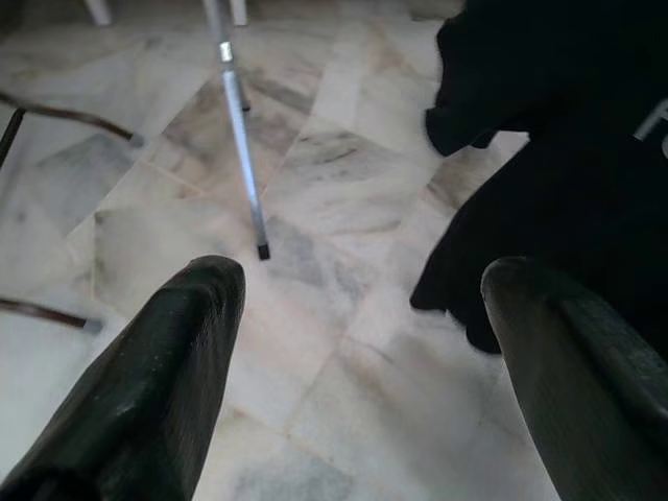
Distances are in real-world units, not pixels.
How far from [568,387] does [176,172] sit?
992 mm

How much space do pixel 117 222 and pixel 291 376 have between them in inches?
19.35

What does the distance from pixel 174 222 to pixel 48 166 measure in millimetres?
338

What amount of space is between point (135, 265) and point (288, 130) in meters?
0.476

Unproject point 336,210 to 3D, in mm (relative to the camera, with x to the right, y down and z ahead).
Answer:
(-5, -89, 921)

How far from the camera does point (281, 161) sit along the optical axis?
986mm

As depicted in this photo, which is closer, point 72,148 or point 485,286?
point 485,286

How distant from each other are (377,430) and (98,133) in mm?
912

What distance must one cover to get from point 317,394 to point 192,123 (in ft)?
2.351

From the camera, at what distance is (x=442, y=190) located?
96.4 cm

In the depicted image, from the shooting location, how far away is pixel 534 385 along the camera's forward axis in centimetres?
7.8

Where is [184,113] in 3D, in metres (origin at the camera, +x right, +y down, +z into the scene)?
(-0.387, -0.345, 1.053)

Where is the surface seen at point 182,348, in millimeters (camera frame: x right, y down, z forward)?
(-23, 14, 62)

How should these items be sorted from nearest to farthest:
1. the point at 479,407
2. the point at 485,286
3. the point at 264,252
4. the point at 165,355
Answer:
the point at 165,355 → the point at 485,286 → the point at 479,407 → the point at 264,252

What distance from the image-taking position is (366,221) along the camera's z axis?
91.0 cm

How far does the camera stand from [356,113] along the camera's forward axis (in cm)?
108.4

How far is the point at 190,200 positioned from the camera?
913mm

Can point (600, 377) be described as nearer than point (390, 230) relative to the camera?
Yes

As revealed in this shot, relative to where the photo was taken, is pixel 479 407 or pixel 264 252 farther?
pixel 264 252

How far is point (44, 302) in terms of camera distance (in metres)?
0.787

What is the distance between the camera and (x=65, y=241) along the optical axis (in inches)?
33.50

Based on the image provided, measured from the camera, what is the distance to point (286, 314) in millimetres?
791

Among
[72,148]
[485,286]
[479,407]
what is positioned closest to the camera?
[485,286]
